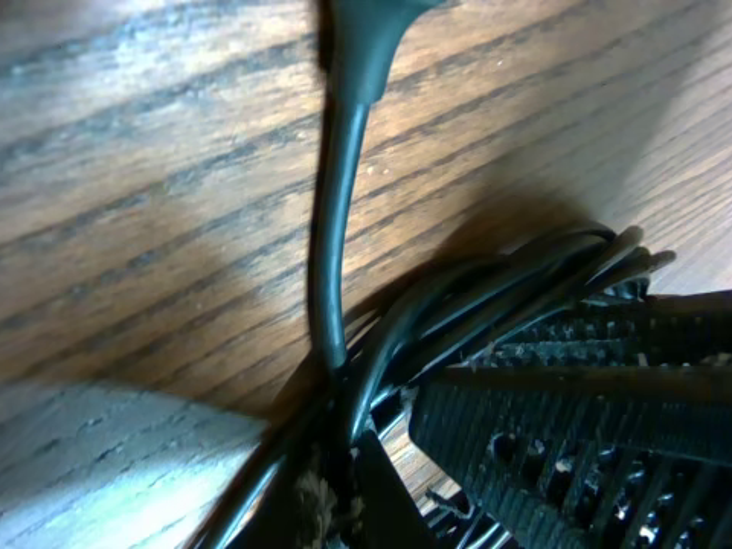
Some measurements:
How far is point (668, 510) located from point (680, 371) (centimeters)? 2.2cm
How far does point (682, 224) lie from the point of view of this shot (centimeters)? 21.1cm
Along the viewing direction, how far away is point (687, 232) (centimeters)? 22.4cm
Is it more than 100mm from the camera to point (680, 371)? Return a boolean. false
